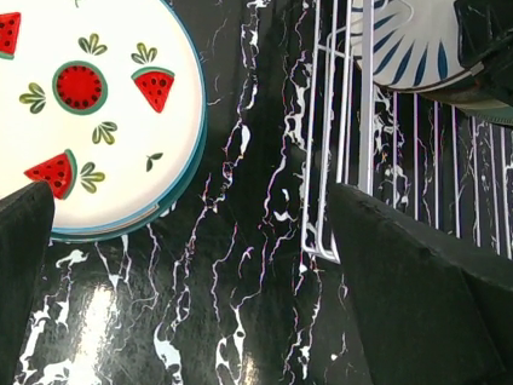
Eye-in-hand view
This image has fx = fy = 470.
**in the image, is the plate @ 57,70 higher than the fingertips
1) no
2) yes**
2) yes

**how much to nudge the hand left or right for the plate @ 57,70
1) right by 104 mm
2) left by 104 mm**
2) left by 104 mm

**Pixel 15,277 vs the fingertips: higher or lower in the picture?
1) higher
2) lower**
2) lower

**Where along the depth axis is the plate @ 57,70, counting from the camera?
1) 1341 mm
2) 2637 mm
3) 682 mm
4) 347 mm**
4) 347 mm

